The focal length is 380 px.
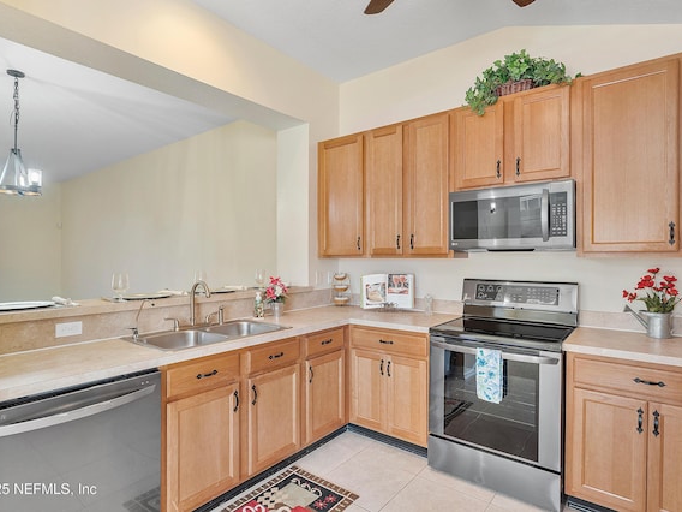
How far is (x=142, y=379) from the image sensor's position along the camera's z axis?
5.79 feet

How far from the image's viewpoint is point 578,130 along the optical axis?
85.7 inches

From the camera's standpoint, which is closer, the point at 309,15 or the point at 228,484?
the point at 228,484

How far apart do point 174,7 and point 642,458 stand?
3.56 metres

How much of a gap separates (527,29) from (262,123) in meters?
2.16

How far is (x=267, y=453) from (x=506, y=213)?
2.13 metres

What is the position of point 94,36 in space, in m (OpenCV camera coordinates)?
(-1.26, -1.12, 1.96)

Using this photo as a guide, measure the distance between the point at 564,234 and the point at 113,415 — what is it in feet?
8.21

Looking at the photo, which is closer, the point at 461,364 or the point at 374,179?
the point at 461,364

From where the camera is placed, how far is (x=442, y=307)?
3.03 m

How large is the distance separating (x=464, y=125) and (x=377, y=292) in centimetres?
145

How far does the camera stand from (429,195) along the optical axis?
109 inches

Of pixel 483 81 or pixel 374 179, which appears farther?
pixel 374 179

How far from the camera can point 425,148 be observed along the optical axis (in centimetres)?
278

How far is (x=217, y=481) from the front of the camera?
2073 mm

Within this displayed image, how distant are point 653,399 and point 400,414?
146 cm

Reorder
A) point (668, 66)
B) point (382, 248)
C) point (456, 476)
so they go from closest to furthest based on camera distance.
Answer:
point (668, 66), point (456, 476), point (382, 248)

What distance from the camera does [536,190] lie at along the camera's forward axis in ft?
7.49

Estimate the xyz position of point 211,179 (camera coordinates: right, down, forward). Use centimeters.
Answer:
(-153, -91, 453)

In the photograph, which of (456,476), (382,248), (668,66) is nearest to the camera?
(668,66)

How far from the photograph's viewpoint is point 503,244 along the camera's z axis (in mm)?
2399

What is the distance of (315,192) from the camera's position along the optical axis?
341cm

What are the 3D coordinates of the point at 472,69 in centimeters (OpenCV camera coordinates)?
(102, -145, 289)
